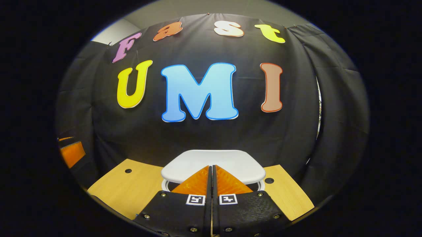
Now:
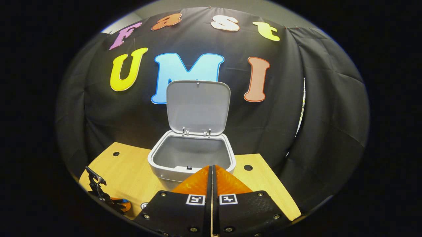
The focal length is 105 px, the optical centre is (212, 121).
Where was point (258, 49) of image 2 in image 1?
[268, 54]
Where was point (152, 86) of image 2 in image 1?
[162, 103]
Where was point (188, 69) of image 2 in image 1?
[198, 82]
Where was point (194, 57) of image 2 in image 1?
[203, 68]
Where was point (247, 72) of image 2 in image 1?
[261, 80]
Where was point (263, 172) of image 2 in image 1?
[285, 183]
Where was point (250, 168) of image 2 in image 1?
[272, 180]
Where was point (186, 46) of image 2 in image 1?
[192, 56]
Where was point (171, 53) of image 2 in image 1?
[178, 65]
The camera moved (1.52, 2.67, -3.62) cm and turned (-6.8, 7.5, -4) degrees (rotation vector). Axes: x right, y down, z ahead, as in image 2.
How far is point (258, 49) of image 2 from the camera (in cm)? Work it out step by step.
Same point in image 1: (268, 54)
Lens distortion: too large to triangulate
Depth ≈ 41.7 cm
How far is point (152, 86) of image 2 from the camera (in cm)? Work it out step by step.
Same point in image 1: (162, 103)
Lens distortion: too large to triangulate
Depth ≈ 42.8 cm
